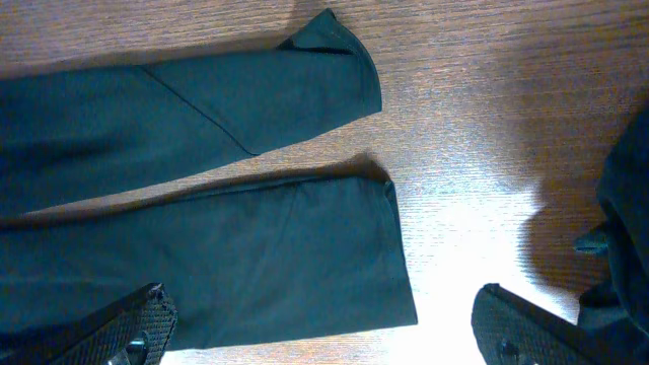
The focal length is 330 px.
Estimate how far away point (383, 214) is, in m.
0.23
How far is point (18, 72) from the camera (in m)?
0.23
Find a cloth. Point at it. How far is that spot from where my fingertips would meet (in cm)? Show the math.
Where the fingertips would meet: pixel (320, 302), depth ≈ 9.5 cm
Cloth: pixel (114, 130), depth ≈ 23.4 cm
Ahead = object depth - fingertip depth = 23.4 - 9.5 = 13.9 cm
Right of the fingertips ≈ -14.8 cm
Down from the fingertips ≈ -7.2 cm
Distance = √(ahead² + right² + down²) = √(13.9² + (-14.8)² + (-7.2)²) = 21.5 cm
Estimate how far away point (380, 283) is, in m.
0.25
